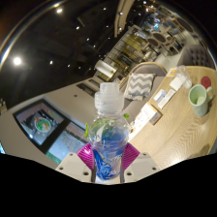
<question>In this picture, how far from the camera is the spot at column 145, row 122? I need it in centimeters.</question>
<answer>about 51.2 centimeters</answer>
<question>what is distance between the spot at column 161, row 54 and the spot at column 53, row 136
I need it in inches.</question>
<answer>about 184.3 inches</answer>
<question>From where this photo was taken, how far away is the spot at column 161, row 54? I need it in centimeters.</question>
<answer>about 263.8 centimeters</answer>
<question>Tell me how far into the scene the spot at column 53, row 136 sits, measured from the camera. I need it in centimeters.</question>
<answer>about 128.8 centimeters</answer>
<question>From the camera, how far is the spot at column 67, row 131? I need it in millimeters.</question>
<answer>about 1622 millimeters</answer>
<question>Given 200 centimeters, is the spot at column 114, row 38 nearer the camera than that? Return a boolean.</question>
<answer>false</answer>
